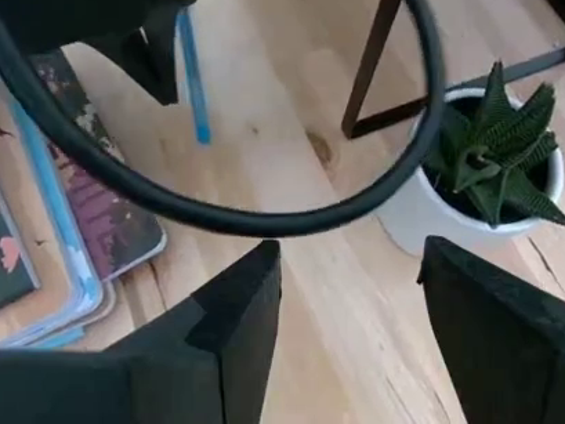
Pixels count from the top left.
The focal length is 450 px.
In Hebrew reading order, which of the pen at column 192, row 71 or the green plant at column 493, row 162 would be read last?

The pen

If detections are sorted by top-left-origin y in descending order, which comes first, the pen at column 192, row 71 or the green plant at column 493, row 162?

The green plant

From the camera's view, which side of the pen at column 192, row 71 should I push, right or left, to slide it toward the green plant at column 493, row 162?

Left

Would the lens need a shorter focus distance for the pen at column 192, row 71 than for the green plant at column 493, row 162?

No

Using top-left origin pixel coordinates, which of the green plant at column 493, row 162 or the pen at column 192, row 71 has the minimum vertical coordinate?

The pen

